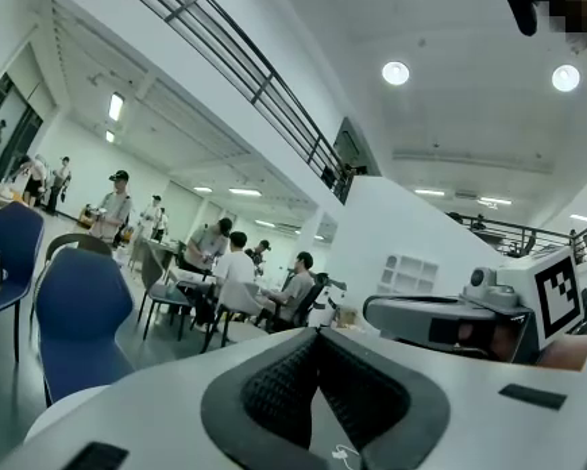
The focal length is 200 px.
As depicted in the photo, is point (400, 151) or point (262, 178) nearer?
point (262, 178)

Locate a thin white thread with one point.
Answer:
(343,454)

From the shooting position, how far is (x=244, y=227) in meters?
7.931

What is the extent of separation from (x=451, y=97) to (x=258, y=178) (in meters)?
5.642

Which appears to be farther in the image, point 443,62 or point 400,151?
point 400,151

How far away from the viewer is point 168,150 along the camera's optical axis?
487.9 cm

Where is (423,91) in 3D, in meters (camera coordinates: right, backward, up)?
(3.428, -4.166, 3.961)

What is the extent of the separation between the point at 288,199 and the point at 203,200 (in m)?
3.930

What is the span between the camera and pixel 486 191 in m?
6.239

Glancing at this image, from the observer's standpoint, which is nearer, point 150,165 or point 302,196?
point 302,196

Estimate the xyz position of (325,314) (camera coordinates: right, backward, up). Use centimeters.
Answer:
(62.2, -386.1, -157.6)

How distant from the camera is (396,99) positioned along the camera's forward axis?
15.709ft

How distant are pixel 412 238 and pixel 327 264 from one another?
2072 millimetres

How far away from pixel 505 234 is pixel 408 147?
4.491m

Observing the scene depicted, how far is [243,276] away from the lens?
7.837 ft

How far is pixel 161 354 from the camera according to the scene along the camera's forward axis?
1624 mm

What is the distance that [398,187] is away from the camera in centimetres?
448.8

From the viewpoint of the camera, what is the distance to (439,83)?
370.5 centimetres
